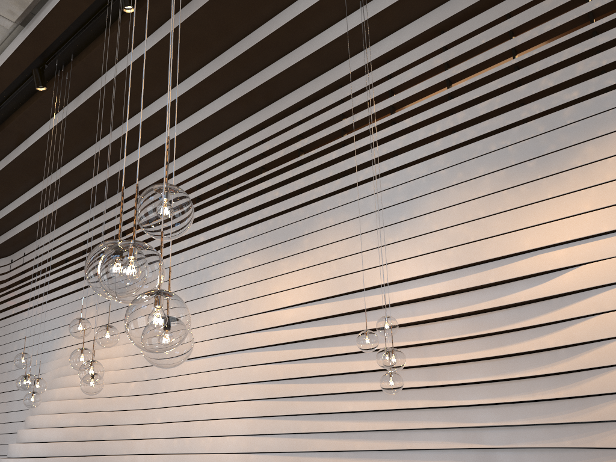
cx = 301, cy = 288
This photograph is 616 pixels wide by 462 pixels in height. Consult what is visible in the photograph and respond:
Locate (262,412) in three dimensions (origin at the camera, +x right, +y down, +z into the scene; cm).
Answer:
(-41, 130, 554)

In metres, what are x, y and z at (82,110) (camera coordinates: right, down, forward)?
(-2.86, -2.32, 6.91)

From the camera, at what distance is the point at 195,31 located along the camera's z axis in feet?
18.5

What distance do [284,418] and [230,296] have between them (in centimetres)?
154

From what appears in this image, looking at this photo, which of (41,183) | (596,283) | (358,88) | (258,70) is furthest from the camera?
(41,183)

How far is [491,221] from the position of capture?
166 inches

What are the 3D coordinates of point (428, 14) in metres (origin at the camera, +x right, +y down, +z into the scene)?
(1.19, -2.59, 5.00)

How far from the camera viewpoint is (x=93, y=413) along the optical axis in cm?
683

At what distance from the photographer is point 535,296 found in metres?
3.99

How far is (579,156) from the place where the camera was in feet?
12.8

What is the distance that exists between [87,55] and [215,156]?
186 cm

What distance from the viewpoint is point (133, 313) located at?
1326mm

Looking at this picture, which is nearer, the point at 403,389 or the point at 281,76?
the point at 403,389

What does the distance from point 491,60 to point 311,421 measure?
12.2 ft

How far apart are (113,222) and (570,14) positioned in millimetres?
6645

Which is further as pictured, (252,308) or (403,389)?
(252,308)

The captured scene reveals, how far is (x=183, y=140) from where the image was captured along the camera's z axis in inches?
276

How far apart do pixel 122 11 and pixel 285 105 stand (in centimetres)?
201

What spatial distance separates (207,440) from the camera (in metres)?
5.86

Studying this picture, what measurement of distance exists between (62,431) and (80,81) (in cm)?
443

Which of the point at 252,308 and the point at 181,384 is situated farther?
the point at 181,384

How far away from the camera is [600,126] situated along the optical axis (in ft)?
12.6

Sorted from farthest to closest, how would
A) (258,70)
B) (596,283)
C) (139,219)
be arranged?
1. (258,70)
2. (596,283)
3. (139,219)
